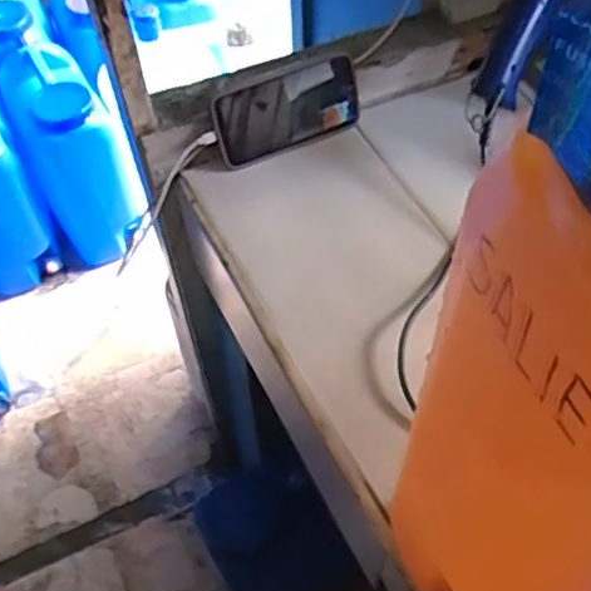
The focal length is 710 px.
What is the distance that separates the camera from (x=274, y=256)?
777mm

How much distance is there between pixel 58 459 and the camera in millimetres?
1479

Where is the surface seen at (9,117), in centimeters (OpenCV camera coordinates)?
(-60.1, -36.9, 158.7)

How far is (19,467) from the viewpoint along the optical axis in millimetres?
1463

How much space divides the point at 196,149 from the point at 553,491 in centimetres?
57.4

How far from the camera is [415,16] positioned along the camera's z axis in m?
0.84

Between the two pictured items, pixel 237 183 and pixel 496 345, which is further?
pixel 237 183

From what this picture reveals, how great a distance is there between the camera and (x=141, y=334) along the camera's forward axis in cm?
171.4

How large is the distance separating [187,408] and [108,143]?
575 millimetres

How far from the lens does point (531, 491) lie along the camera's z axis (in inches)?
11.39

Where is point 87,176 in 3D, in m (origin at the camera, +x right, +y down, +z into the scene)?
(-0.444, -0.249, 1.587)

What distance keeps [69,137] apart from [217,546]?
91.1 cm

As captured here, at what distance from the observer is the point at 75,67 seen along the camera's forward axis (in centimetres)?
165.6

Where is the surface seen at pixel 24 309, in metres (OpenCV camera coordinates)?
(-0.636, 0.038, 1.718)

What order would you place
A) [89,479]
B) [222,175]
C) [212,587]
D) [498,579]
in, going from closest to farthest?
[498,579] < [222,175] < [212,587] < [89,479]

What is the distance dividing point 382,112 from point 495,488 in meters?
0.59

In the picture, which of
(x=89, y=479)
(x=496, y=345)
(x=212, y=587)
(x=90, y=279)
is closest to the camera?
(x=496, y=345)

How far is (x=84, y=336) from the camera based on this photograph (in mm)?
1703

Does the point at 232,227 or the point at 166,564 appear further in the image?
the point at 166,564

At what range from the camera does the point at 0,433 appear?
1.50m

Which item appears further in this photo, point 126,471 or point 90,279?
point 90,279

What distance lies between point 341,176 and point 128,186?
3.124ft

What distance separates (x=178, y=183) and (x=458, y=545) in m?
0.51
